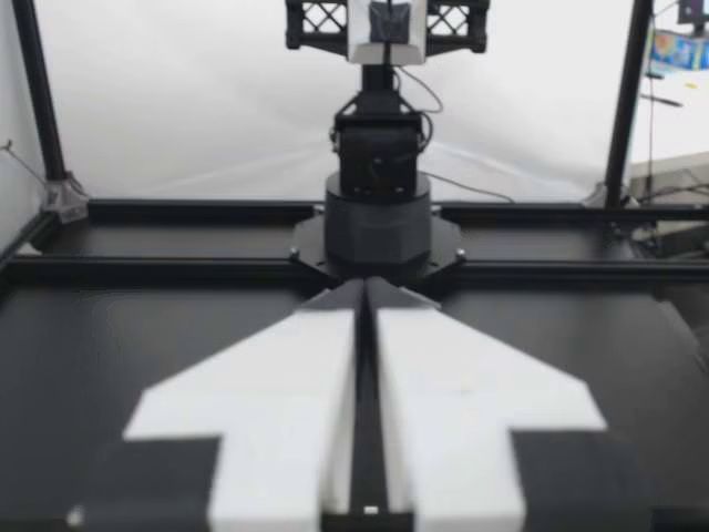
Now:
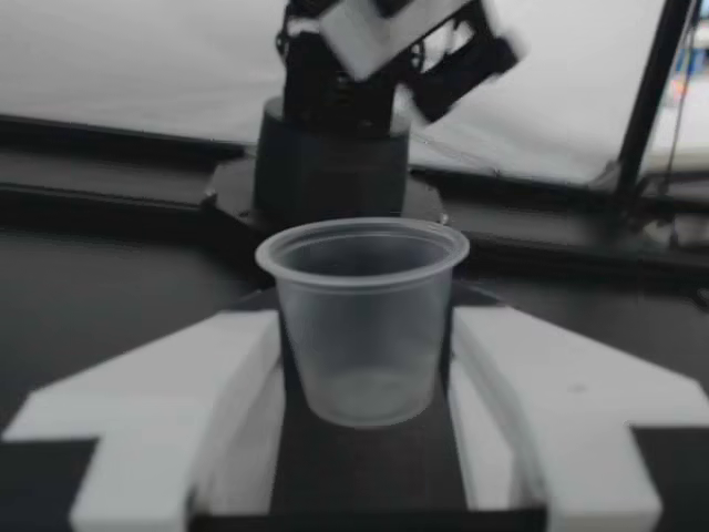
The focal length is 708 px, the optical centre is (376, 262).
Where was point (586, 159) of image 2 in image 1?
[581, 181]
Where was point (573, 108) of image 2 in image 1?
[568, 141]
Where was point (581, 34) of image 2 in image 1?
[566, 85]
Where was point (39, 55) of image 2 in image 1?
[154, 150]
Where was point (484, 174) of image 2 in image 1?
[498, 206]
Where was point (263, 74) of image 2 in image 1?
[321, 140]
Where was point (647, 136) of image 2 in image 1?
[624, 162]
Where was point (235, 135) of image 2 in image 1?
[304, 194]
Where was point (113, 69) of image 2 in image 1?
[208, 152]
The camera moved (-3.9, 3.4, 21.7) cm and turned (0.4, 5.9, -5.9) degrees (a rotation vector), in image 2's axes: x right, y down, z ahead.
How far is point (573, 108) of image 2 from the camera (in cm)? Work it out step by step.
In image 1: (568, 141)
Lens distortion: small
Without the rotation = (568, 141) rotated by (-0.4, -5.9, 5.9) degrees = (502, 165)
Shift in x = 502 − 573 = -71 px
Pixels from centre = 502 − 376 = 126 px
Depth = (focal length × move right − pixels from centre × move ahead) / shift = (708 × (-3.9) − 126 × 21.7) / (-71) = (-2761.2 − 2734.2) / (-71) = -5495.4 / (-71) = 77.4 cm
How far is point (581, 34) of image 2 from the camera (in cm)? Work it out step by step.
In image 1: (566, 85)
Lens distortion: small
Without the rotation = (566, 85) rotated by (-0.4, -5.9, 5.9) degrees = (506, 110)
Shift in y = 110 − 34 = 76 px
Pixels from centre = 110 − 262 = -152 px
Depth = (focal length × move down − pixels from centre × move ahead) / shift = (708 × 3.4 − (-152) × 21.7) / 76 = (2407.2 − (-3298.4)) / 76 = 5705.6 / 76 = 75.1 cm
